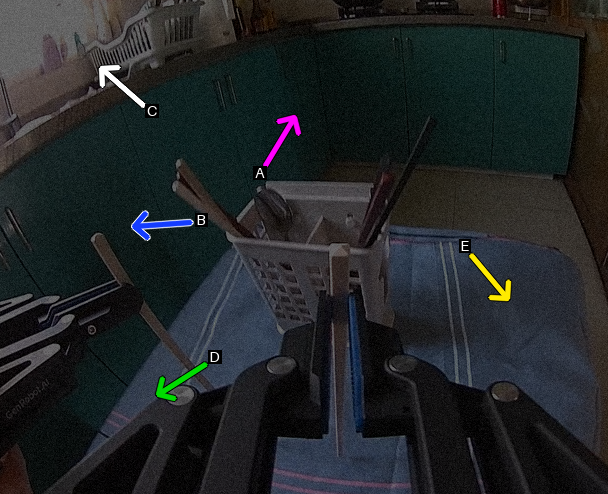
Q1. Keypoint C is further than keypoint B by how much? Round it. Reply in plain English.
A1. That's about 6 inches.

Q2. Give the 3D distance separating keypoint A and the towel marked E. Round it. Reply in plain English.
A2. Roughly 48 inches in a straight line.

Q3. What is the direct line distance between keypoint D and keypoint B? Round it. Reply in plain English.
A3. My estimate is 19 inches.

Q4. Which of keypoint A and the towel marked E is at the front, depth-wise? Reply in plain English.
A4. The towel marked E is nearer the lens.

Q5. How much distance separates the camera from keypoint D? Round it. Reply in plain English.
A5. Approximately 14 inches.

